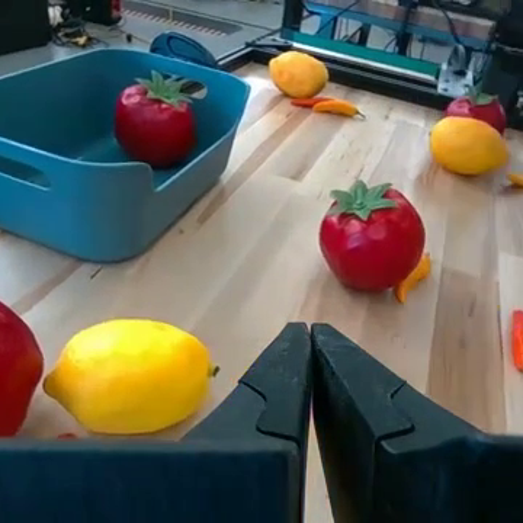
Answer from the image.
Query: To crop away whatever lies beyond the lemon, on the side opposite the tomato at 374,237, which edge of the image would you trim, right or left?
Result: left
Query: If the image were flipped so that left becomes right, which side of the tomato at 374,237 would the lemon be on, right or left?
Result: right
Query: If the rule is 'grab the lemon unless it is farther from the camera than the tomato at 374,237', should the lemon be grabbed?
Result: yes
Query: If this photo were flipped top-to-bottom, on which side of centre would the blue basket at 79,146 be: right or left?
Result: left
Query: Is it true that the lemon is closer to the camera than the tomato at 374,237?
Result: yes
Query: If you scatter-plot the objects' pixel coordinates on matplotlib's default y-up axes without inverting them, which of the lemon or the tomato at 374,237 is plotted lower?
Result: the tomato
